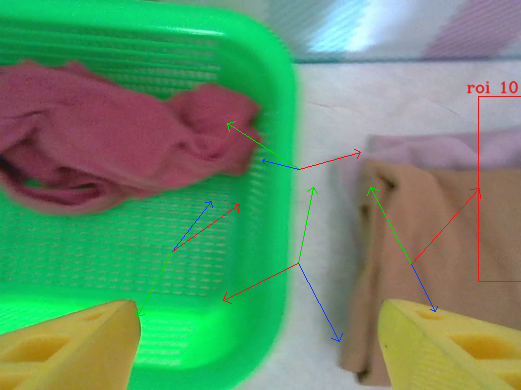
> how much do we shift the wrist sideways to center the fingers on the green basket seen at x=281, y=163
0.7 in to the right, approximately.
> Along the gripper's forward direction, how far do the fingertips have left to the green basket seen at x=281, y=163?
Around 5.3 in to go.
